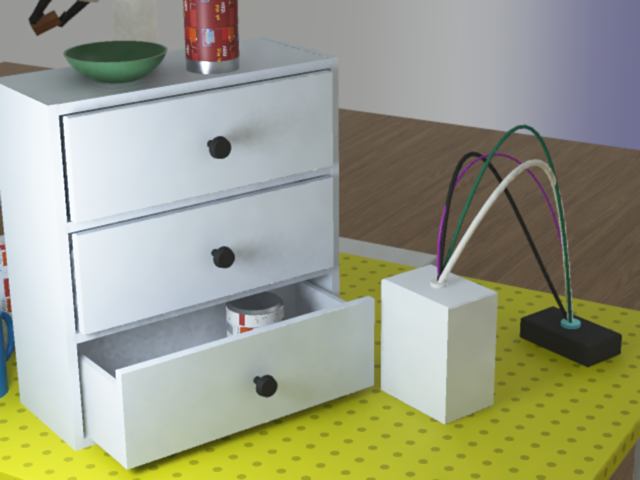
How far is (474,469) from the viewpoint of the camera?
1.575 metres

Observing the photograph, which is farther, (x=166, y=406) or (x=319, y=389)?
(x=319, y=389)

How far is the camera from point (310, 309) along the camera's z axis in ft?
5.973

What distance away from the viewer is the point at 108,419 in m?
1.573

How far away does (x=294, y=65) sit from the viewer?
5.440 feet

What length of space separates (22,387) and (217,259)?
1.065 feet

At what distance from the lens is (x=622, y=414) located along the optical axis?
5.578 feet

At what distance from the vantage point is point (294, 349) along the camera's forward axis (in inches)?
65.14

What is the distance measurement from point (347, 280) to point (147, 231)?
23.75 inches

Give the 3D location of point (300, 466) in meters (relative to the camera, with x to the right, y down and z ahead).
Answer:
(-0.023, 0.267, 1.585)

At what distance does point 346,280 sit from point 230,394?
1.806 ft

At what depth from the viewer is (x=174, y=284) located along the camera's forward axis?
1629 millimetres

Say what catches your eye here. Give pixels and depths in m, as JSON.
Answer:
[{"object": "block", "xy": [46, 23], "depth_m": 2.566}]

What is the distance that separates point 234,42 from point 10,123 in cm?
28.1

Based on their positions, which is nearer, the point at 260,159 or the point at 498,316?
the point at 260,159

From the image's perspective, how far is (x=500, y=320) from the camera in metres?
1.979

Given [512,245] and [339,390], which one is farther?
[512,245]

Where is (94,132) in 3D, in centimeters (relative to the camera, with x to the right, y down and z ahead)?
(-25.2, -12.0, 150.7)
